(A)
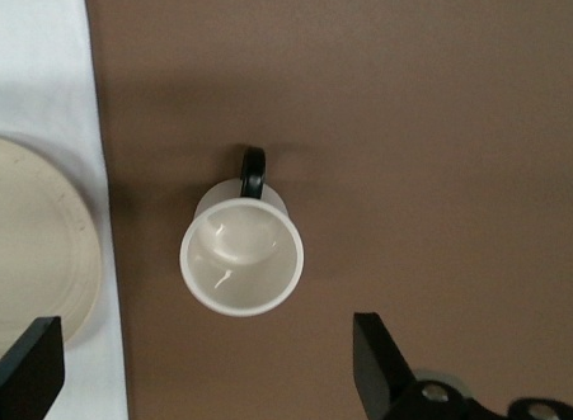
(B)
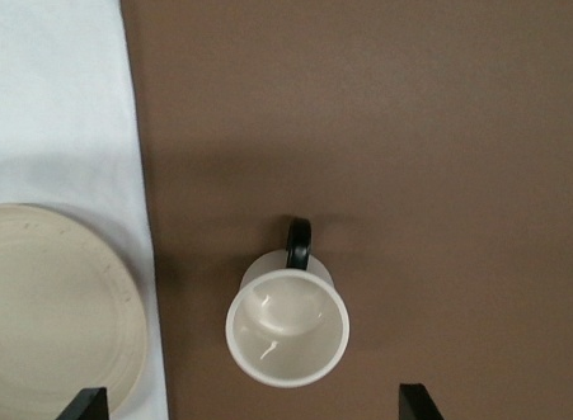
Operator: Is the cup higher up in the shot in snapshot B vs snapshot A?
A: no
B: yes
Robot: A
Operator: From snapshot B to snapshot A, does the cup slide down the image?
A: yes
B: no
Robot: B
